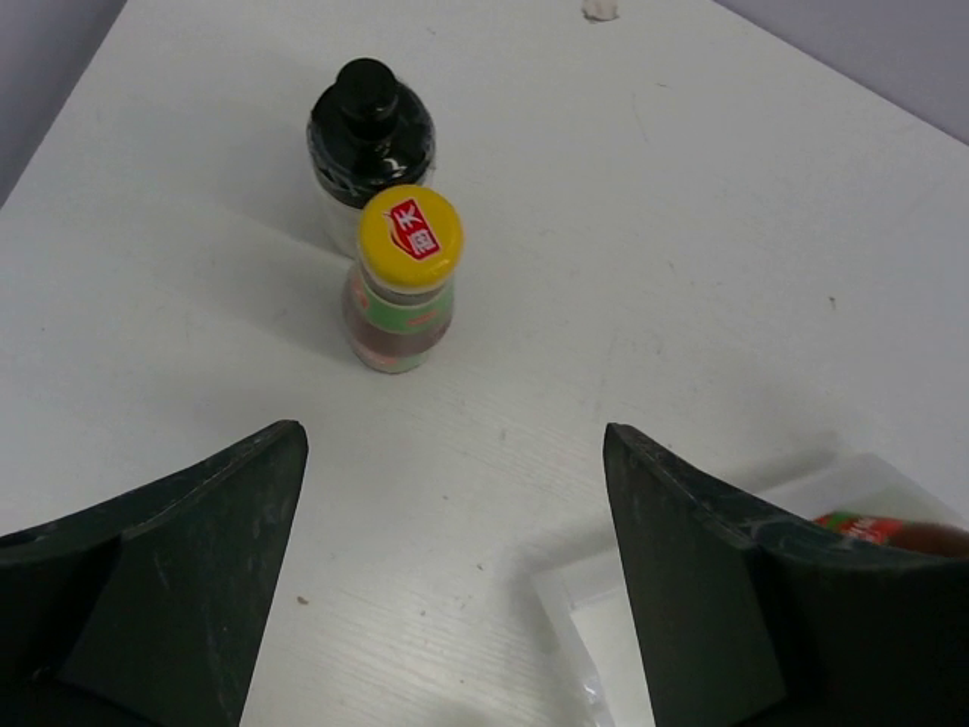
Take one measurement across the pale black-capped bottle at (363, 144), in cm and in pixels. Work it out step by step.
True span ≈ 6.4 cm
Opposite edges: (318, 191), (414, 93)
Span in the image = √((414 − 318)² + (191 − 93)²) = 137 px
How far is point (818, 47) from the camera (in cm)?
43.4
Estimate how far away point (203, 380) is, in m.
0.346
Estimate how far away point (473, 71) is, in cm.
39.4
